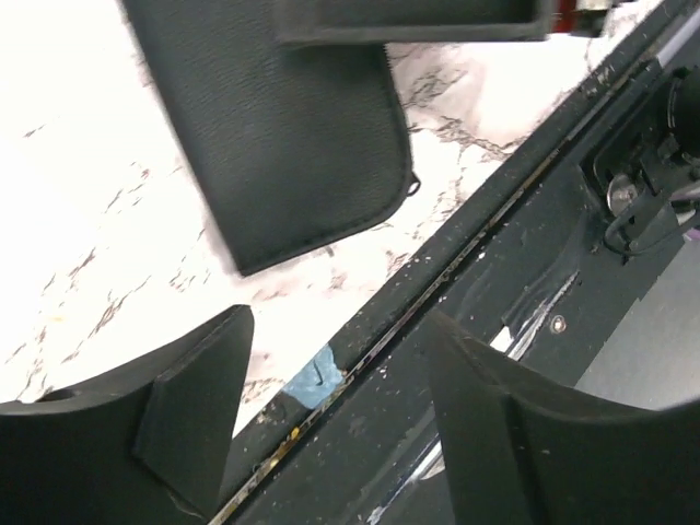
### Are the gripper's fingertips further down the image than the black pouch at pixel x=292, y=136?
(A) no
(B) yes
B

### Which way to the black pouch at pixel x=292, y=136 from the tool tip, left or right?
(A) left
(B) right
A

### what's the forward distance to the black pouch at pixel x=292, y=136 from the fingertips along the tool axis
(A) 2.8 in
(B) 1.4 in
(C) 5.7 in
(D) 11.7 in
A

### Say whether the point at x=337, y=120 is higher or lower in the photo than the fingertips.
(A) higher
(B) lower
A

